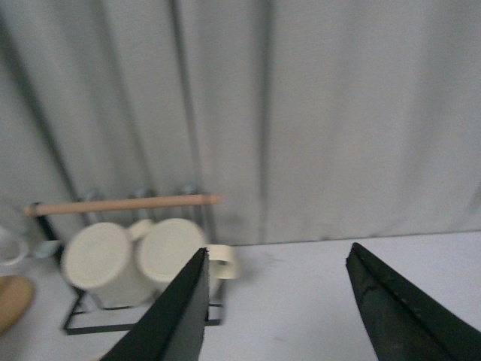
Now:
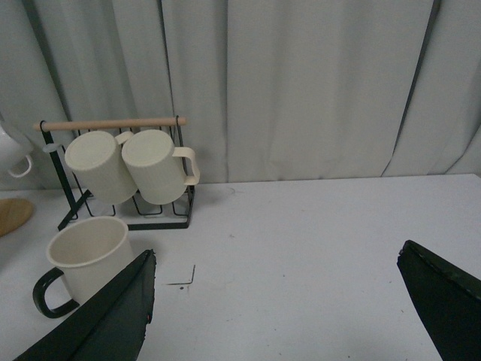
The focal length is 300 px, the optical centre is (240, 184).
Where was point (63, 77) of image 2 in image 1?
[59, 140]
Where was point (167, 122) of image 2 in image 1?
[192, 201]
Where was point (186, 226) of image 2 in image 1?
[221, 323]
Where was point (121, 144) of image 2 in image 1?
[135, 241]
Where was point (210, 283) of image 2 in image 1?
out of view
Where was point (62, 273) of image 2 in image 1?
out of view
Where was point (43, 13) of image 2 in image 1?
[27, 68]
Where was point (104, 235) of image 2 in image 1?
out of view
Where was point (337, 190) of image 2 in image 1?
[398, 256]
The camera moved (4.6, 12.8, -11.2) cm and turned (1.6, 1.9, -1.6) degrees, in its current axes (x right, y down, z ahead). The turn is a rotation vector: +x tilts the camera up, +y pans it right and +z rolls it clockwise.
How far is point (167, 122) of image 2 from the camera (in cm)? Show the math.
Match in image 1: (192, 201)
Lens distortion: small
Corrected for the turn = (192, 201) rotated by (-1.6, -1.9, 1.6) degrees = (181, 208)
Disparity in y = 208 - 122 = 86 px
Pixels from centre = 208 - 184 = 24 px
Depth = (focal length * move down - pixels from centre * move ahead) / disparity = (300 * 12.8 - 24 * (-11.2)) / 86 = (3840 - (-268.8)) / 86 = 4108.8 / 86 = 47.8 cm
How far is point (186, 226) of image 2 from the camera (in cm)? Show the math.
Match in image 1: (221, 323)
Lens distortion: small
Corrected for the turn = (221, 323) rotated by (-1.6, -1.9, 1.6) degrees = (207, 333)
Disparity in y = 333 - 226 = 107 px
Pixels from centre = 333 - 184 = 149 px
Depth = (focal length * move down - pixels from centre * move ahead) / disparity = (300 * 12.8 - 149 * (-11.2)) / 107 = (3840 - (-1668.8)) / 107 = 5508.8 / 107 = 51.5 cm
